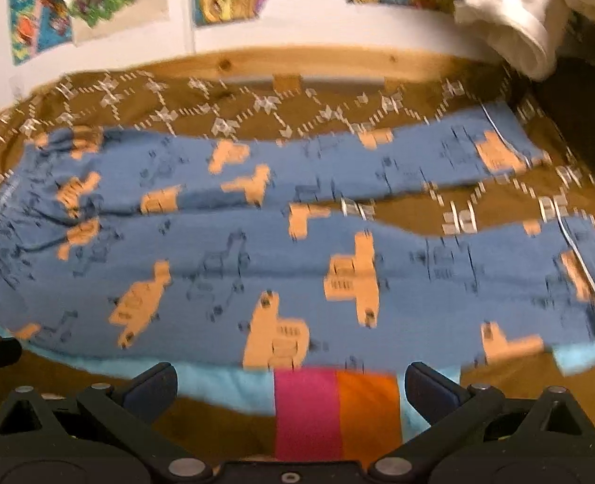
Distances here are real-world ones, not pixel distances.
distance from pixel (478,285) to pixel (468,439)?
It's about 19.4 cm.
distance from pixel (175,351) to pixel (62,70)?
It's about 82.2 cm.
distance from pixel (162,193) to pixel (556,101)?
It's about 48.9 cm.
